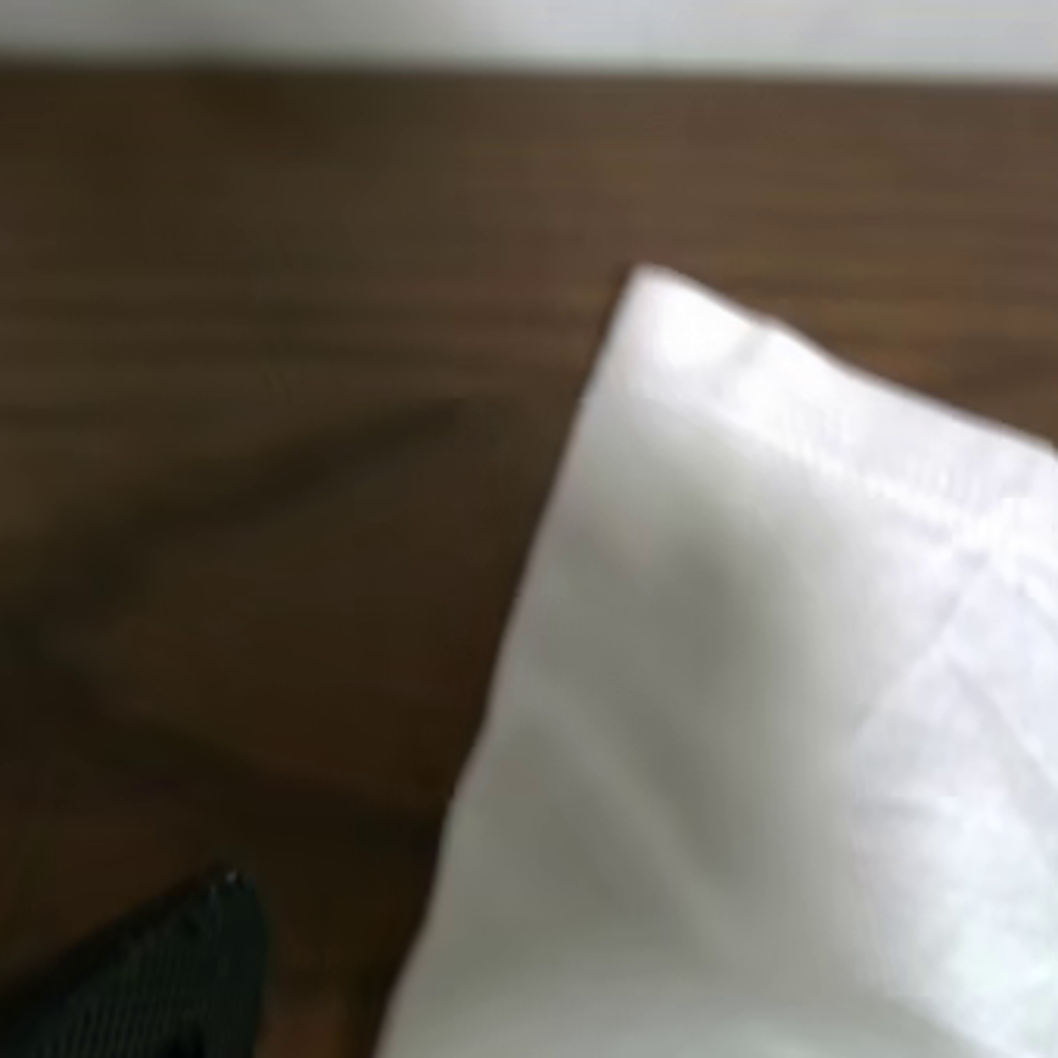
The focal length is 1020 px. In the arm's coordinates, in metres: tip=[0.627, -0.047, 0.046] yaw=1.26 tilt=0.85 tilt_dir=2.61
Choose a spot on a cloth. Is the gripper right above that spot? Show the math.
Cloth: at (907, 683)
Spot straight below the gripper: (565, 929)
Error right in the picture ~ 0.055 m
Error up in the picture ~ 0.039 m
Picture right, in the arm's axes = (cos(yaw), sin(yaw)) = (cos(1.26), sin(1.26)) = (0.306, 0.952)
Picture up, in the arm's axes = (-sin(yaw), cos(yaw)) = (-0.952, 0.306)
Move = error right * picture right + error up * picture up = 0.055 * (0.306, 0.952) + 0.039 * (-0.952, 0.306) = (-0.020, 0.064) m
Goal = tip + move = (0.627, -0.047) + (-0.020, 0.064) = (0.607, 0.017) m
Distance to move = sqrt((-0.020)**2 + 0.064**2) = 0.067 m
Lined up (within 0.02 m)? 0.067 >= 0.02, so no
